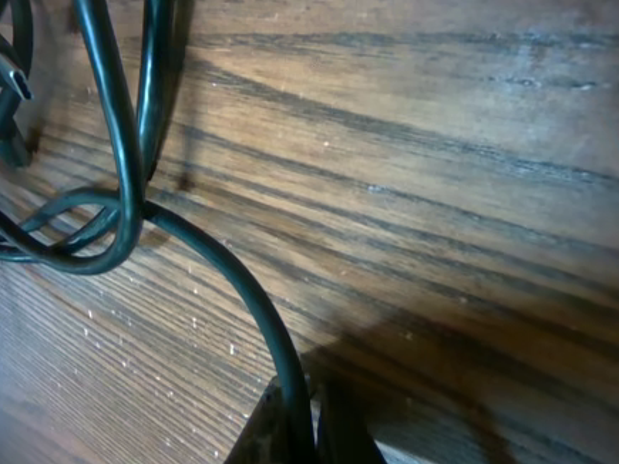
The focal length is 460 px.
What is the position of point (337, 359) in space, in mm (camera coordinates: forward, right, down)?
(92, 6, 25)

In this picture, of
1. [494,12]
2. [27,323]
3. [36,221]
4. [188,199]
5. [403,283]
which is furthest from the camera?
[27,323]

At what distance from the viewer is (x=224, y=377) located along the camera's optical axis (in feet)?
0.386

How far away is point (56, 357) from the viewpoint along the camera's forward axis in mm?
182

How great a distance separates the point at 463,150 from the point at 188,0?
56mm

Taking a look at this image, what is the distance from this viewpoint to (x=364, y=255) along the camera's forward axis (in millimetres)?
79

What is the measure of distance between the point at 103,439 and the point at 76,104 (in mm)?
133

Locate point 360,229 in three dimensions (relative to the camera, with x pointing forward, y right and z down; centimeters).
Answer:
(7.8, 0.9, 0.0)

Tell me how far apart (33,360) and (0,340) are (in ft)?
0.103

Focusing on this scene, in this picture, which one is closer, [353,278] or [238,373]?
[353,278]

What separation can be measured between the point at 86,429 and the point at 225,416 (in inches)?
3.97

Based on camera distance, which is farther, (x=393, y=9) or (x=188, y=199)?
(x=188, y=199)

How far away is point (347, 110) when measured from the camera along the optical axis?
72mm

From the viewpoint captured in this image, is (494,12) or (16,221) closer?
(494,12)

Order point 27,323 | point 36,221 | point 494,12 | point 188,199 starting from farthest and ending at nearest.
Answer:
point 27,323
point 36,221
point 188,199
point 494,12

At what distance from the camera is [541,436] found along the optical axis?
7.1 cm

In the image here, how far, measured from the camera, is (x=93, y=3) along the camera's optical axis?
7.1cm

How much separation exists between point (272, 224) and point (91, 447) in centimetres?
16.3

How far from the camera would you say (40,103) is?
4.89 inches

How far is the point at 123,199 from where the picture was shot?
0.090 meters

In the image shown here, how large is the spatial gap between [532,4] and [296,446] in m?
0.065

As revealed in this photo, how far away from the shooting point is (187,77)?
8.9 centimetres

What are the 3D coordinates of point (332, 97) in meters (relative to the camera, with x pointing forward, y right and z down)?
(0.073, 0.004, -0.021)
